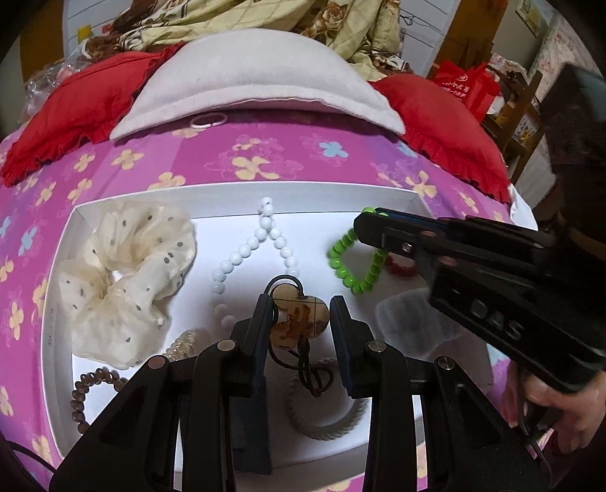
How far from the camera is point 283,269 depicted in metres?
0.177

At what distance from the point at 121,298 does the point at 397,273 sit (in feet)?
0.702

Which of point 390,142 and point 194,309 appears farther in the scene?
point 390,142

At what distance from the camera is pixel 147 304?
0.114 m

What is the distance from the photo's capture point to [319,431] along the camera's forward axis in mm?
117

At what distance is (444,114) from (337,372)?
1.511 ft

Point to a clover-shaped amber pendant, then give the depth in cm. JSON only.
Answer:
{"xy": [299, 319], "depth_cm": 12.2}

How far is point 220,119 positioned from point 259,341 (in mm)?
299

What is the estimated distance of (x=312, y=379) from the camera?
13.6 centimetres

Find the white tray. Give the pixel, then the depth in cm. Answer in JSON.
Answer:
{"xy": [242, 196], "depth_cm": 18.1}

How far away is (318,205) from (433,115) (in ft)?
1.097

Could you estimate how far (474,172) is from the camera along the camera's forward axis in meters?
0.331

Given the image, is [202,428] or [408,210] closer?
[202,428]

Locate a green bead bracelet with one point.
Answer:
[350, 261]

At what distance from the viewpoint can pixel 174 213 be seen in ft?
0.511

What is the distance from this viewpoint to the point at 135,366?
113 mm

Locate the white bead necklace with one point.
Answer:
[255,242]

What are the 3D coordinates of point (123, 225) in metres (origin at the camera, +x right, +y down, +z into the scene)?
(-0.120, -0.015, 0.126)

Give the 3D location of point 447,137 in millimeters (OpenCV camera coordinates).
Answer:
(267, -200, 326)

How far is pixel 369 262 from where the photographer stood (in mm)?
196
